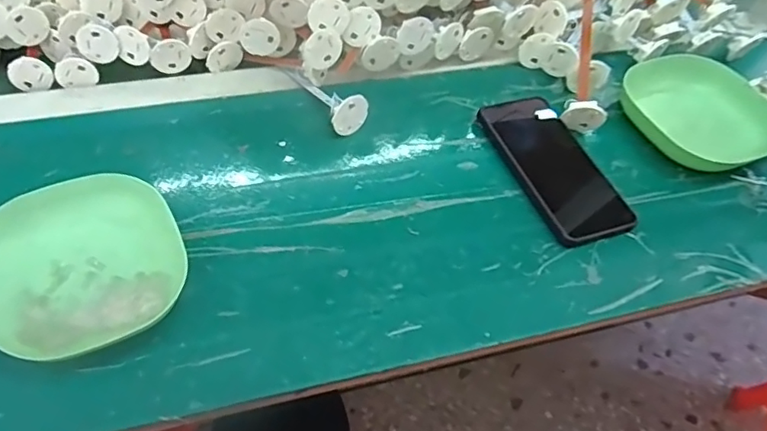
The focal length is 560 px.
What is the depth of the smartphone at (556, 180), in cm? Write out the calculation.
Opposite edges: (500, 103), (604, 238)
Actual size across the line of sight ≈ 15.9 cm
Size in the image = sqrt((604 - 500)^2 + (238 - 103)^2) = 170 px
Depth = focal length * actual size / size in the image = 560 * 15.9 / 170 = 52.4 cm
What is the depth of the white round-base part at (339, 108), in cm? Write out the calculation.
Opposite edges: (292, 70), (347, 137)
Actual size across the line of sight ≈ 8.5 cm
Size in the image = sqrt((347 - 292)^2 + (137 - 70)^2) = 87 px
Depth = focal length * actual size / size in the image = 560 * 8.5 / 87 = 54.7 cm
